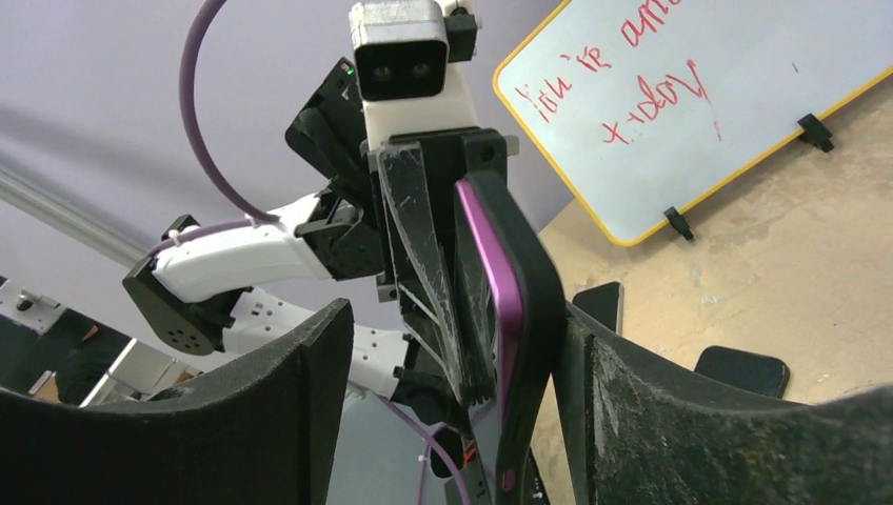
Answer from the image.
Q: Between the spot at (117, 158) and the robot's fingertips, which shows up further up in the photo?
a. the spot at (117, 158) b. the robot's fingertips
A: a. the spot at (117, 158)
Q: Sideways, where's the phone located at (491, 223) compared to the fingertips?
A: Right 0.012 m
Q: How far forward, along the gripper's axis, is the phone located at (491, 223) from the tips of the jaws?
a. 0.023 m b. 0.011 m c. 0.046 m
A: b. 0.011 m
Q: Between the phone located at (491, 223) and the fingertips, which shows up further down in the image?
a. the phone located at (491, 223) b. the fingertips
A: b. the fingertips
